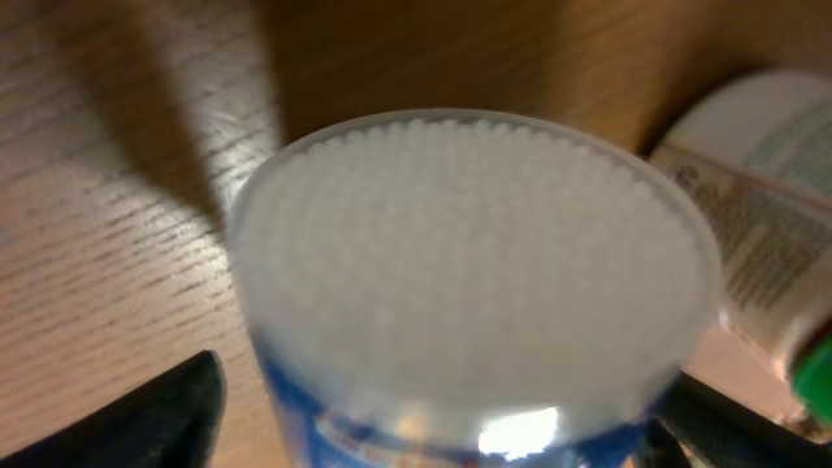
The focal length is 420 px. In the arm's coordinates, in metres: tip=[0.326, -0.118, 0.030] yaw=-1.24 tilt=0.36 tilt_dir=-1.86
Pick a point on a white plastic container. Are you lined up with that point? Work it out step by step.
White plastic container: pixel (744, 151)
Where the gripper would land: (372, 269)
Error right in the image ~ 0.089 m
Error up in the image ~ 0.040 m
Image right, in the arm's axes = (cos(yaw), sin(yaw)) = (cos(-1.24), sin(-1.24)) = (0.325, -0.946)
Image up, in the arm's axes = (-sin(yaw), cos(yaw)) = (0.946, 0.325)
Move = error right * image right + error up * image up = 0.089 * (0.325, -0.946) + 0.040 * (0.946, 0.325) = (0.067, -0.071) m
New position = tip + move = (0.326, -0.118) + (0.067, -0.071) = (0.393, -0.189) m
Length of the move = sqrt(0.067**2 + (-0.071)**2) = 0.098 m
Lined up (within 0.02 m)? 0.098 >= 0.02, so no
